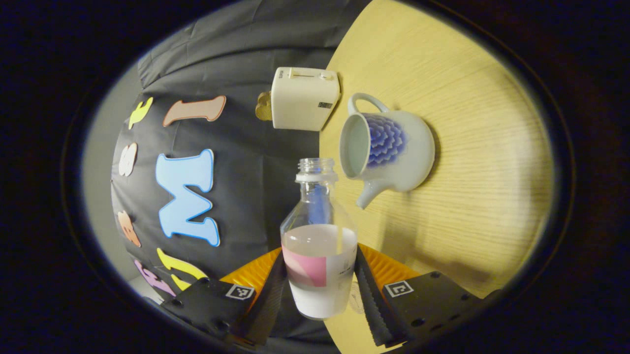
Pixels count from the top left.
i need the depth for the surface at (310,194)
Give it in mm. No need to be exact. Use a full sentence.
The camera sees the surface at (310,194) at a depth of 107 mm.
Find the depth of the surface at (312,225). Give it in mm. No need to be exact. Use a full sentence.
Along the camera's viewing axis, the surface at (312,225) is 98 mm out.
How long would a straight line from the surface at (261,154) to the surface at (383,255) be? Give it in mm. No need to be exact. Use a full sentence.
From the surface at (261,154) to the surface at (383,255) it is 476 mm.
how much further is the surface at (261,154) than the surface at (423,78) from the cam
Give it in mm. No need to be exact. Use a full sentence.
With the surface at (423,78) set to zero depth, the surface at (261,154) sits at 395 mm.
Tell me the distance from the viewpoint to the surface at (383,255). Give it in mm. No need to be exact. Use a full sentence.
From the viewpoint of this photo, the surface at (383,255) is 104 mm away.
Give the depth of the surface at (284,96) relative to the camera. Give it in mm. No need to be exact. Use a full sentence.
The z-distance from the camera to the surface at (284,96) is 283 mm.
